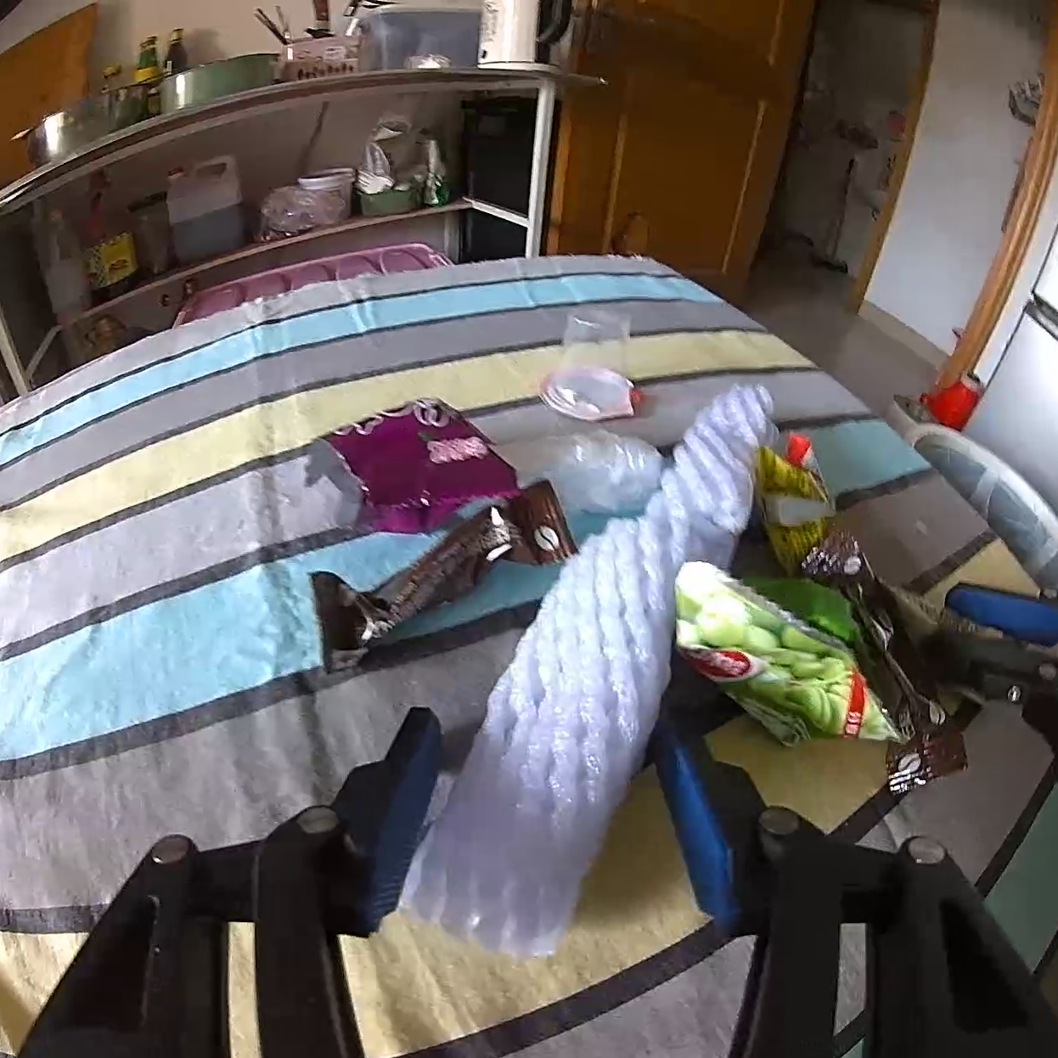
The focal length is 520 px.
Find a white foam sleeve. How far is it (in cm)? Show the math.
Position in the image: (595, 678)
Endpoints: (531, 625), (666, 687)
Apparent span = √((666 − 531)² + (687 − 625)²) = 149 px
Actual span ≈ 3.3 cm
Distance from the camera = focal length × actual span / apparent span = 520 × 3.3 / 149 = 11.5 cm
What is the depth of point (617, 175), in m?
0.936
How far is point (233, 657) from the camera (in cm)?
13.4
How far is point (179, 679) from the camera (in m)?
0.126
